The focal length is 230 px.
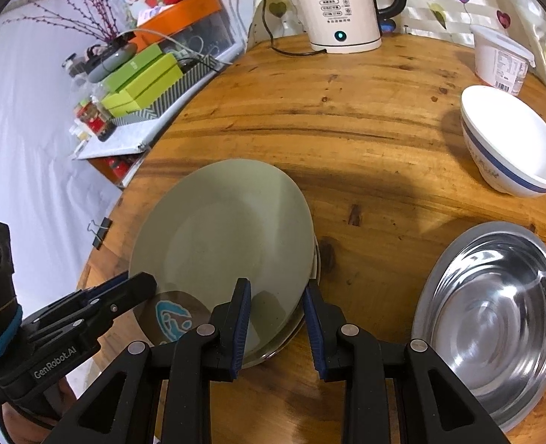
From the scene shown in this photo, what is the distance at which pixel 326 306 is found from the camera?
0.304ft

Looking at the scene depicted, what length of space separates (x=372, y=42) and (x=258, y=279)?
0.431 metres

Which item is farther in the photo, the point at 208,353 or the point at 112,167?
the point at 112,167

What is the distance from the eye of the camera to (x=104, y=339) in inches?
7.45

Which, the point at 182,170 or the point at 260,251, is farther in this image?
the point at 182,170

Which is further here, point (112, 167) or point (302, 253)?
point (112, 167)

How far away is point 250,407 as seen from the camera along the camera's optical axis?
12.2 centimetres

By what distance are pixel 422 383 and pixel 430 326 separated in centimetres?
6.6

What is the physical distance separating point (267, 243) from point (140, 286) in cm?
9.4

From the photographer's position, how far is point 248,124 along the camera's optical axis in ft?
0.894

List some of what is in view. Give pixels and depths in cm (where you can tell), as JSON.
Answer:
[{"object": "steel bowl", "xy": [495, 324]}, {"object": "grey-green plate", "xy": [222, 229], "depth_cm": 16.3}]

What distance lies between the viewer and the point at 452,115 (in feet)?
0.593

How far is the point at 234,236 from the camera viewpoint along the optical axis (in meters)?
0.157

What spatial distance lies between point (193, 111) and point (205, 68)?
0.699 ft

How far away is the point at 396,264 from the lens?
0.458 feet

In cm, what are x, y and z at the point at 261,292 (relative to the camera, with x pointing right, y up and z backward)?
(-0.7, -4.1, -12.9)

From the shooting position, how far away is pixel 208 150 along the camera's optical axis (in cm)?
27.4

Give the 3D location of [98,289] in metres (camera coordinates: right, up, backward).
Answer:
(-0.138, -0.053, -0.138)
